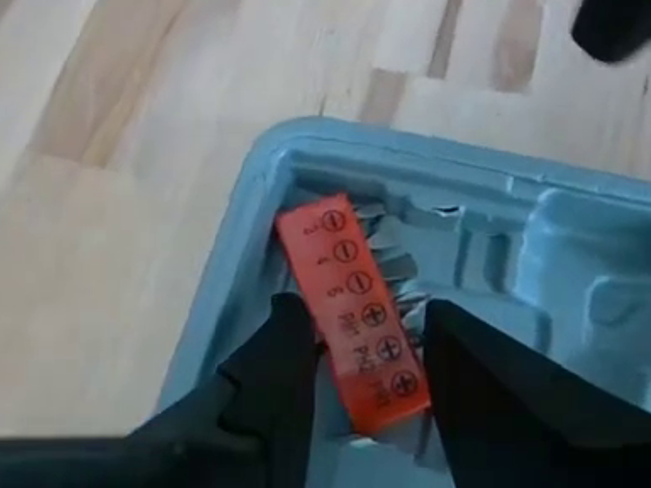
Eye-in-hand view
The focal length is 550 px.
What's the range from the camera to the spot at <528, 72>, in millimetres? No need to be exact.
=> around 148 mm
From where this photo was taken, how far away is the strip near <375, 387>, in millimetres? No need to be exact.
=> around 107 mm
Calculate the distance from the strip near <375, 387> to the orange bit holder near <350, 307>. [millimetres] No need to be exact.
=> around 16 mm
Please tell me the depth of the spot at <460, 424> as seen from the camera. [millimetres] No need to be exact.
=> around 85 mm
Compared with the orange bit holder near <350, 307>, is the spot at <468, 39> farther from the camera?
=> yes
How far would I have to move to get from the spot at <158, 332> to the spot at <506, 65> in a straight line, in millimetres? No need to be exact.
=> around 116 mm
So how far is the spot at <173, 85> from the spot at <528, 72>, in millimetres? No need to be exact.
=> around 100 mm
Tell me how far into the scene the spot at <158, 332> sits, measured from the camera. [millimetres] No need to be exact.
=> around 135 mm
